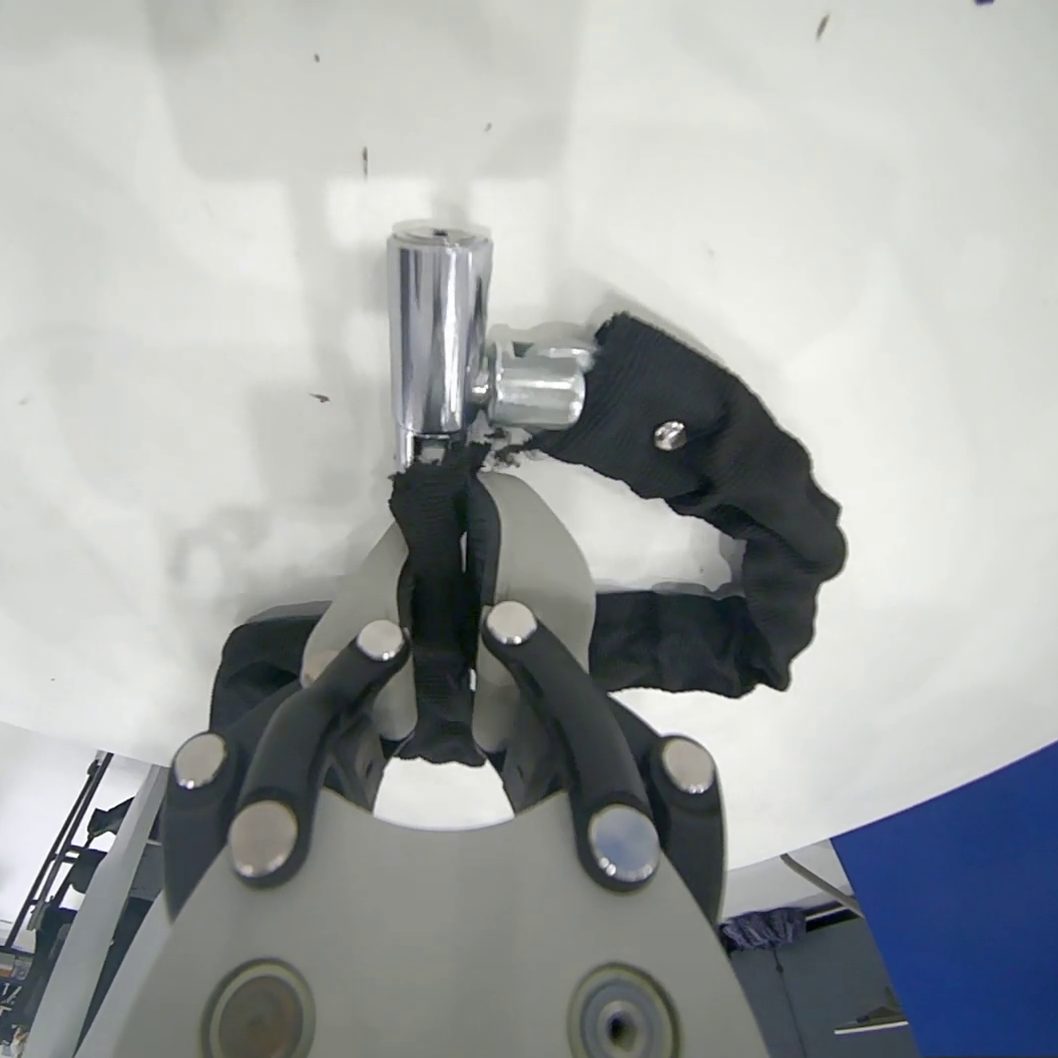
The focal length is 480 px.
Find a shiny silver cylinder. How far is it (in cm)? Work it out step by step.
Location: (437, 270)
Opposite edges: (391, 345), (483, 345)
Size in the image = 483 - 391 = 92 px
Actual size ≈ 1.7 cm
Distance from the camera = focal length · actual size / size in the image = 480 · 1.7 / 92 = 8.9 cm
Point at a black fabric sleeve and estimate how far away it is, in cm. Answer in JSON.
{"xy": [740, 475], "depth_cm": 10.6}
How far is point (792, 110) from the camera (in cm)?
7.8
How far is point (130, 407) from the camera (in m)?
0.11
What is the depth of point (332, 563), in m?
0.14
